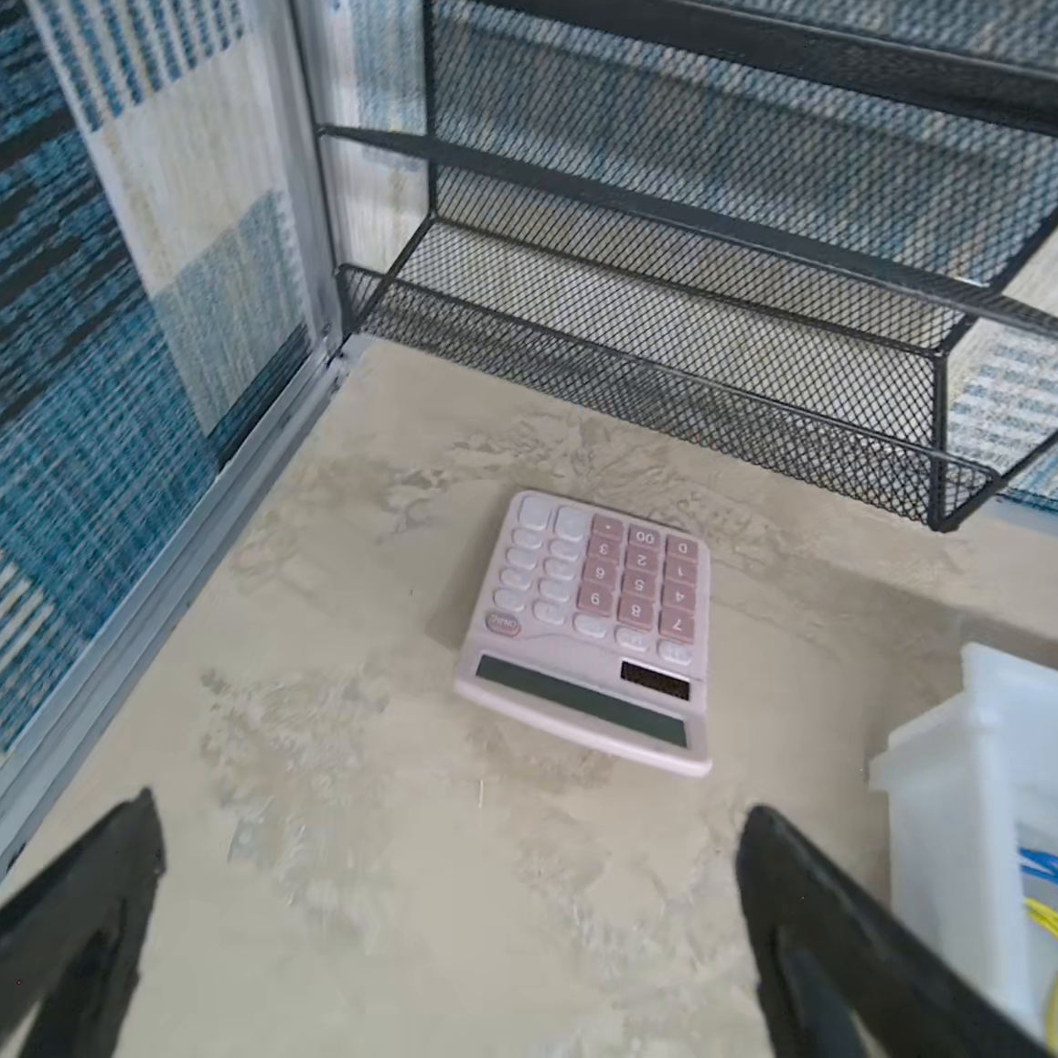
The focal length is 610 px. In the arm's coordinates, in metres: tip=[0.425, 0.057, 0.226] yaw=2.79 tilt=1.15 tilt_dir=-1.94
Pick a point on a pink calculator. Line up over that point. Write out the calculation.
Pink calculator: at (593, 625)
Going straight down, the gripper lands at: (430, 962)
Offset right in the image ≈ 0.082 m
Offset up in the image ≈ 0.128 m
Image right, in the arm's axes = (cos(yaw), sin(yaw)) = (cos(2.79), sin(2.79)) = (-0.939, 0.344)
Image up, in the arm's axes = (-sin(yaw), cos(yaw)) = (-0.344, -0.939)
Move = offset right * image right + offset up * image up = 0.082 * (-0.939, 0.344) + 0.128 * (-0.344, -0.939) = (-0.121, -0.092) m
Target = tip + move = (0.425, 0.057) + (-0.121, -0.092) = (0.304, -0.035) m
Distance to move = sqrt((-0.121)^2 + (-0.092)^2) = 0.152 m
Lined up already (within 0.02 m)? 0.152 >= 0.02, so no
